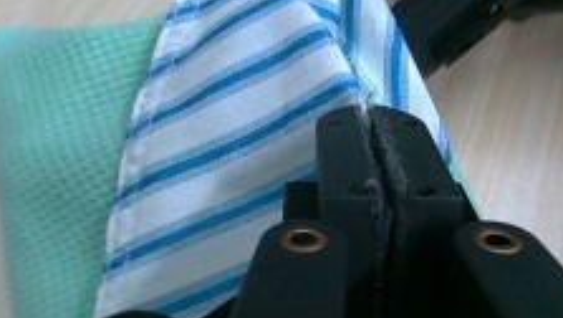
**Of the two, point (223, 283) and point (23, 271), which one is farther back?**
Point (23, 271).

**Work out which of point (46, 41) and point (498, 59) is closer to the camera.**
Point (46, 41).

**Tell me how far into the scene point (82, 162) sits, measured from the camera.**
16.0 centimetres.

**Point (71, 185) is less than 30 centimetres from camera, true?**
Yes.

